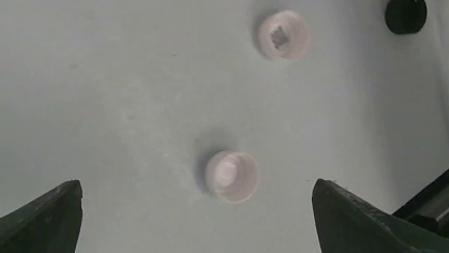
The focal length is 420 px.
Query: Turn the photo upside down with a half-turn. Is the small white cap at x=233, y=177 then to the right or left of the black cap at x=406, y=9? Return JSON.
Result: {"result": "right"}
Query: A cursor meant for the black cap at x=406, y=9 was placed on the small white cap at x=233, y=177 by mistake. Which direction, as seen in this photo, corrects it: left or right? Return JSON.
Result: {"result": "right"}
